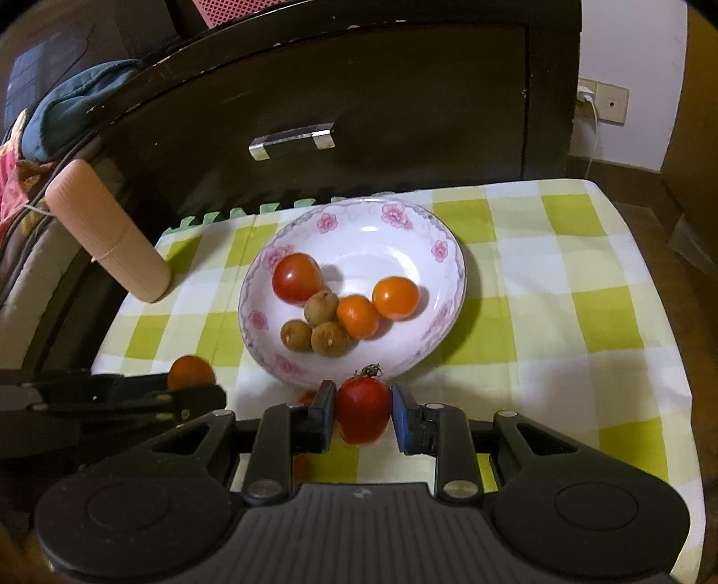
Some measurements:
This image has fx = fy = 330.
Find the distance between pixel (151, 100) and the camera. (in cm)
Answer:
~26.0 centimeters
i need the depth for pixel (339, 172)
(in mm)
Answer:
~331 millimeters
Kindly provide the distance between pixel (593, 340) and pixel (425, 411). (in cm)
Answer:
~18.5 centimeters
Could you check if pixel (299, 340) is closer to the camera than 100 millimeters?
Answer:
nope
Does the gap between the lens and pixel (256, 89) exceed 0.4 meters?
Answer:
nope
